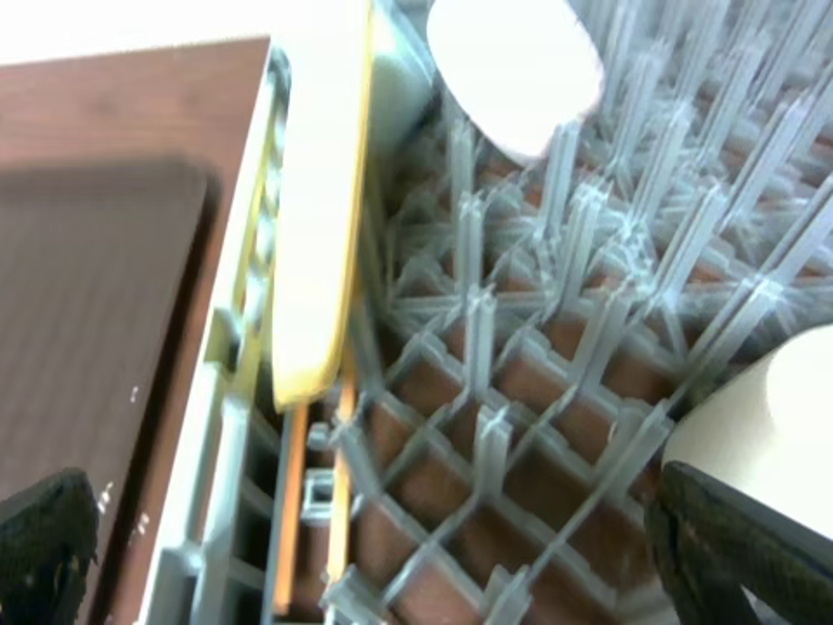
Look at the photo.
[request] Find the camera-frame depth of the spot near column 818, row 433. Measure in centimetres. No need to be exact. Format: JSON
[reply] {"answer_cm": 17}
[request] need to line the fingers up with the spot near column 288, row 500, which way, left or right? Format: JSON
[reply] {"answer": "left"}
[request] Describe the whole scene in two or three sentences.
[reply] A pale grey plastic dish rack with rows of upright prongs and a lattice base stands on a brown wooden surface. It holds some white items and a long pale item with a yellowish edge, and a flat dark brown object lies to its left. The dark tips of a gripper show at the lower left and lower right.
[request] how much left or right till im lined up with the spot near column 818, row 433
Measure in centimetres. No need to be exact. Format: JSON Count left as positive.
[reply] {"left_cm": -14}
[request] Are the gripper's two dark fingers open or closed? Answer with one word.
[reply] Open
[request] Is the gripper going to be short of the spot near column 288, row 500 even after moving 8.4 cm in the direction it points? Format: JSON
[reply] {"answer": true}
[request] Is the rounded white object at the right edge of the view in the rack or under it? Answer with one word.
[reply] In
